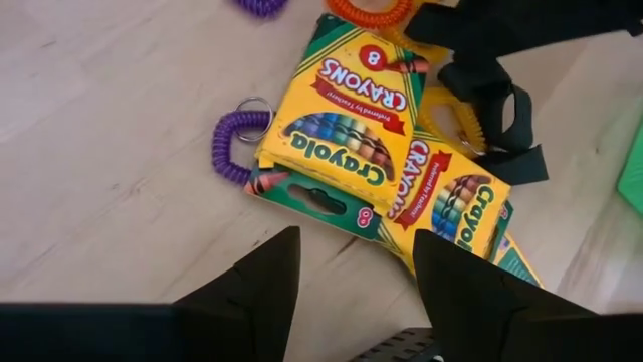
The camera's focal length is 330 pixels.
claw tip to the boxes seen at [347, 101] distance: 8.9 cm.
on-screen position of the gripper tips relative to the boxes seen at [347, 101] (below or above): Below.
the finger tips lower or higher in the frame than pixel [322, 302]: Higher.
